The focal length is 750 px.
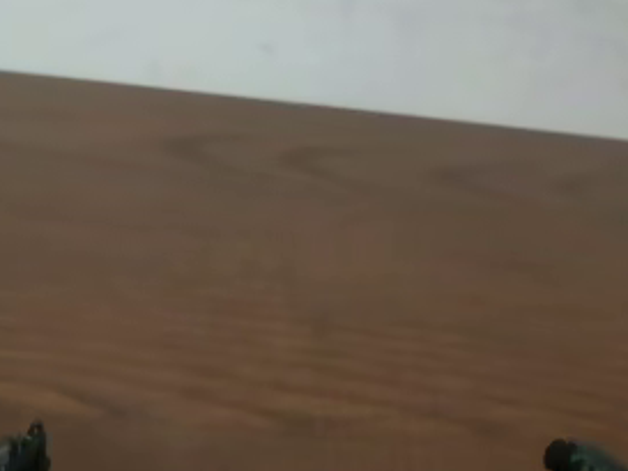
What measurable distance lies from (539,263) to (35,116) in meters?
0.361

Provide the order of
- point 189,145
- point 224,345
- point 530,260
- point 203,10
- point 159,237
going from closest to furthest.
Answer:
point 224,345, point 159,237, point 530,260, point 189,145, point 203,10

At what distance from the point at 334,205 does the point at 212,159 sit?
0.094 metres

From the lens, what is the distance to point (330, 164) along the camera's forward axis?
21.08 inches

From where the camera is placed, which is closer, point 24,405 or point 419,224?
point 24,405

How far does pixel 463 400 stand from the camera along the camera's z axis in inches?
13.92

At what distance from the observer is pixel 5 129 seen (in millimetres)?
507

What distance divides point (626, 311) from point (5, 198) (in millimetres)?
369

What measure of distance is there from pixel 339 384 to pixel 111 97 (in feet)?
1.087

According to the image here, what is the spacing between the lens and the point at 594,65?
2.041ft

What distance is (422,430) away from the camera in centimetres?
33.3

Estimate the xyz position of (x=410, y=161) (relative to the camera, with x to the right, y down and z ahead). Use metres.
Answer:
(0.072, -0.055, 0.559)

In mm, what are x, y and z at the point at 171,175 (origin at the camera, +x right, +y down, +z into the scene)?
(-93, -39, 488)

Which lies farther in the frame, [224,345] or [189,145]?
[189,145]

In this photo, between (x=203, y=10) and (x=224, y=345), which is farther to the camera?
(x=203, y=10)

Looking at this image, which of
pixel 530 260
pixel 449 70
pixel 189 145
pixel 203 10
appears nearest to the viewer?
pixel 530 260

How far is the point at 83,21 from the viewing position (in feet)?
1.877

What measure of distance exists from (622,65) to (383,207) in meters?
0.280

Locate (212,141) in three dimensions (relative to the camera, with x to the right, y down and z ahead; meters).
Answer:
(-0.073, -0.068, 0.540)

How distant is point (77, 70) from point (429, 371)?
387 mm

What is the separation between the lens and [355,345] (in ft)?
1.226

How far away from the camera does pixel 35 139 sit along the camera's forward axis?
503mm

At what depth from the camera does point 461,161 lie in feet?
1.877
